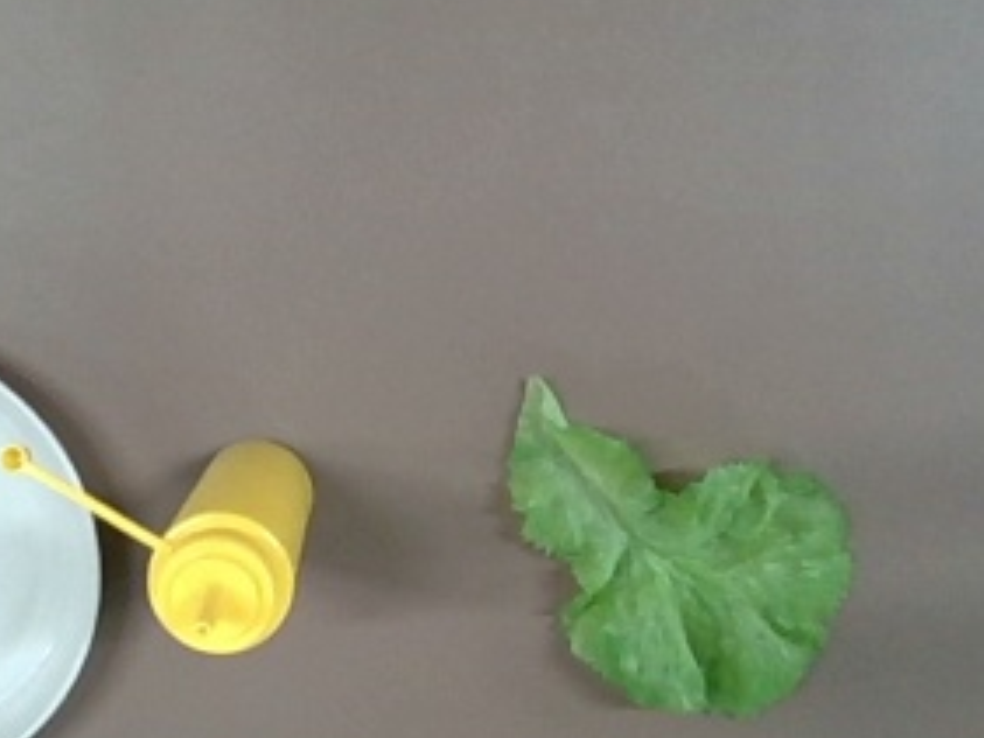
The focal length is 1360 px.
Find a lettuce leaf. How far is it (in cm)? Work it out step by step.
Position in the image: (716, 582)
Endpoints: (521, 517), (828, 626)
Apparent size = √((828 − 521)² + (626 − 517)²) = 326 px
Real size ≈ 13.9 cm
Distance from the camera = focal length × real size / apparent size = 1360 × 13.9 / 326 = 58.0 cm
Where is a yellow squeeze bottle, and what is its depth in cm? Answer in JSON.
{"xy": [225, 564], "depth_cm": 42.8}
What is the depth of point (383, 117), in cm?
55.4
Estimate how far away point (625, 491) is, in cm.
55.8
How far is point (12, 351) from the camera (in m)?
0.570
